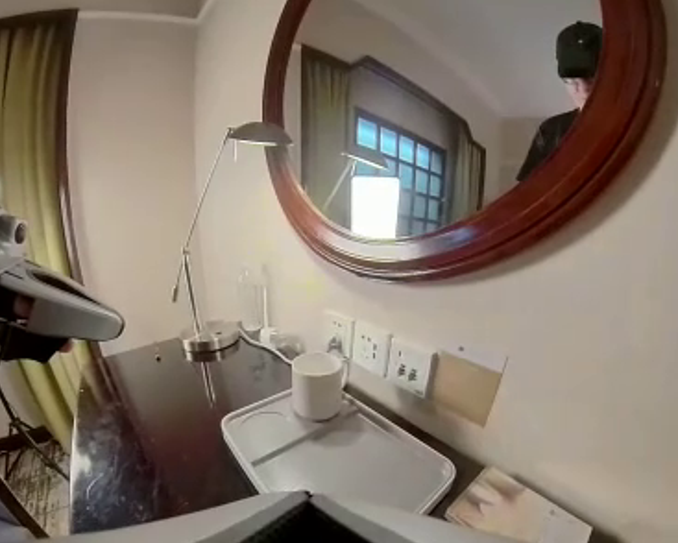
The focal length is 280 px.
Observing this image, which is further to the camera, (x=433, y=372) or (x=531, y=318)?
(x=433, y=372)

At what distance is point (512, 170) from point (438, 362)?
29.3 centimetres

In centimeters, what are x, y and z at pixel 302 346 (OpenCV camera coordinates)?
(-10.0, 20.1, 72.8)

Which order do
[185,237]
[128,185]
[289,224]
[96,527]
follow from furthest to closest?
[185,237] > [128,185] > [289,224] > [96,527]

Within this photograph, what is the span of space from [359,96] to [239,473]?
0.659m

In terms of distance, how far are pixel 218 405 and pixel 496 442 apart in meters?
0.497

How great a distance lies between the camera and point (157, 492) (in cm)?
25.0

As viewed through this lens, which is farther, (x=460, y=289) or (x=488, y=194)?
(x=460, y=289)

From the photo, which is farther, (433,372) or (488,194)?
(433,372)

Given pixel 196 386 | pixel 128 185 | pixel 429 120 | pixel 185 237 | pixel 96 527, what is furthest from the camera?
pixel 185 237

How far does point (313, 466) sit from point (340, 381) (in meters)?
0.143

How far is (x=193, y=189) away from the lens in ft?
4.282

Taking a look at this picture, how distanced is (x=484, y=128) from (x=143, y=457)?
0.689 m

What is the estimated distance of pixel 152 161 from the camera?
3.817 ft

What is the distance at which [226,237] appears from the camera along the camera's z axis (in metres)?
1.086

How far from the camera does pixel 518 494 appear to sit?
262 mm

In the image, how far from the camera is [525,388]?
0.316m

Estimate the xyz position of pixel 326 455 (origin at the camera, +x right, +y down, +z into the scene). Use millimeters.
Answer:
(-15, 264, 343)

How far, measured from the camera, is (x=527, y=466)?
11.63 inches

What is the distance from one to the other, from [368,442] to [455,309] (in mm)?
244

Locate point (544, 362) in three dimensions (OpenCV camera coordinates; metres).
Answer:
(0.265, 0.101, 0.303)

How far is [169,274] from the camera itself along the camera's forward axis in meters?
1.253

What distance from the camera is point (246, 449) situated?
0.338 metres
